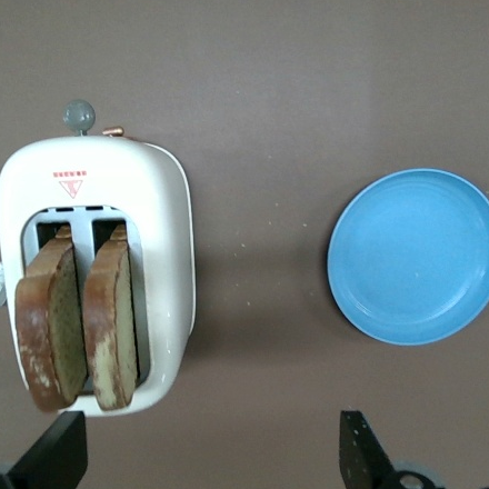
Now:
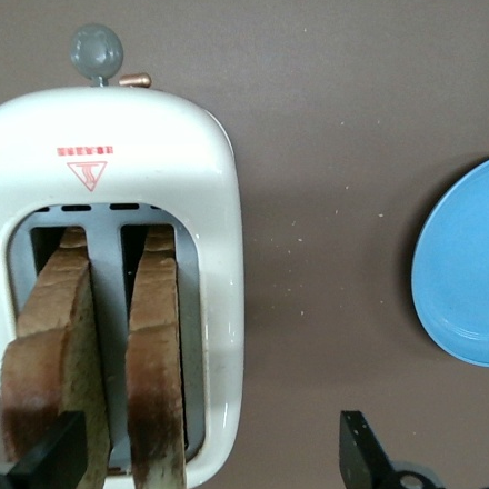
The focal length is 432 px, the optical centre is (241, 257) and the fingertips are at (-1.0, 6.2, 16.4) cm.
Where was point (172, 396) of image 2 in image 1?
[109, 305]
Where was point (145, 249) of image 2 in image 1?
[110, 238]
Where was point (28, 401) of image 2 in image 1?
[30, 307]
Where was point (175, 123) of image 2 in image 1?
[124, 156]
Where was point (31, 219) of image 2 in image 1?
[37, 217]
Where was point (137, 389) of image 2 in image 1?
[89, 300]
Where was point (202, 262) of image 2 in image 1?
[144, 243]
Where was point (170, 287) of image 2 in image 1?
[118, 254]
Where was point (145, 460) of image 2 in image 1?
[92, 341]
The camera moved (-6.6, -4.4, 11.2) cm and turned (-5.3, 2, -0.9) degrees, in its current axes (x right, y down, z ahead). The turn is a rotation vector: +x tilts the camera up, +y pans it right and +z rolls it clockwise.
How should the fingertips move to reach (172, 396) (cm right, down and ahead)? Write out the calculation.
Match in image 1: (109, 305)
Lens distortion: small
Corrected for the turn = (109, 305) rotated by (5.3, -2, 0.9) degrees = (93, 263)
Parallax in y = 263 - 396 = -133 px
Pixels from centre = 263 - 257 = 6 px
Depth = (focal length · move down - pixels from centre · move ahead) / parallax = (432 · (-4.4) - 6 · 11.2) / (-133) = (-1900.8 - 67.2) / (-133) = -1968 / (-133) = 14.8 cm
Right of the camera = (x - centre x) · depth / focal length = (172 - 241) · 14.8 / 432 = -2.4 cm
Down from the camera = (y - centre y) · depth / focal length = (396 - 257) · 14.8 / 432 = 4.8 cm
From the fingertips = (right, down, depth) - fingertips = (-2.4, 4.8, 14.8) - (-1.0, 6.2, 16.4) = (-1.4, -1.4, -1.6) cm
Would closing now pinch that exact spot? maybe
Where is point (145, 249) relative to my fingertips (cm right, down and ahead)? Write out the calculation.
Match in image 1: (110, 238)
Lens distortion: small
Corrected for the turn = (110, 238) rotated by (5.3, -2, 0.9) degrees = (93, 195)
Parallax in y = 195 - 249 = -54 px
Pixels from centre = 195 - 257 = -62 px
Depth = (focal length · move down - pixels from centre · move ahead) / parallax = (432 · (-4.4) - (-62) · 11.2) / (-54) = (-1900.8 - (-694.4)) / (-54) = -1206.4 / (-54) = 22.3 cm
Right of the camera = (x - centre x) · depth / focal length = (145 - 241) · 22.3 / 432 = -5.0 cm
Down from the camera = (y - centre y) · depth / focal length = (249 - 257) · 22.3 / 432 = -0.4 cm
From the fingertips = (right, down, depth) - fingertips = (-5.0, -0.4, 22.3) - (-1.0, 6.2, 16.4) = (-4.0, -6.6, 5.9) cm
Would closing now pinch that exact spot? no
